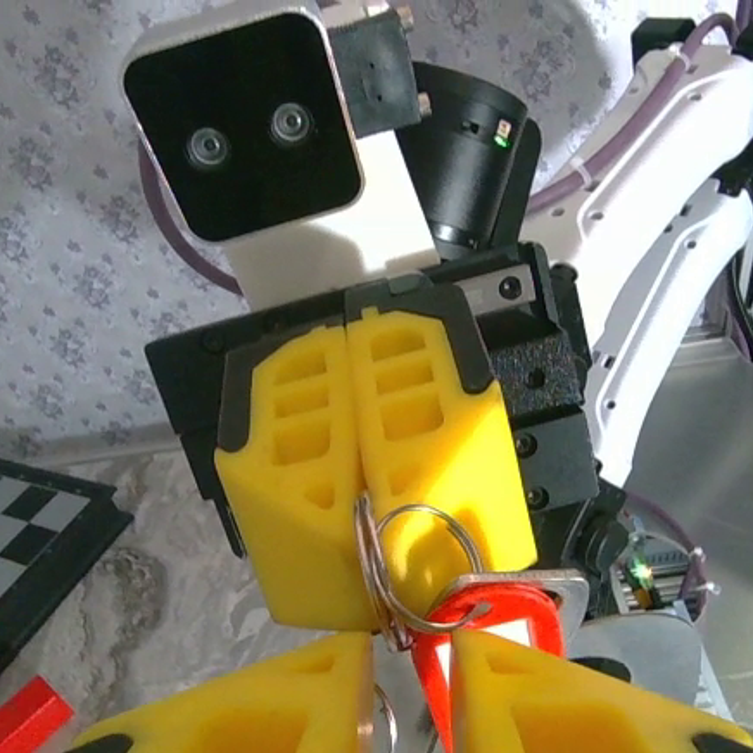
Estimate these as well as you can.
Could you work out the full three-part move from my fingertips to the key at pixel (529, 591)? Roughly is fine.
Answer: right 2 centimetres; up 0 centimetres; forward 1 centimetre
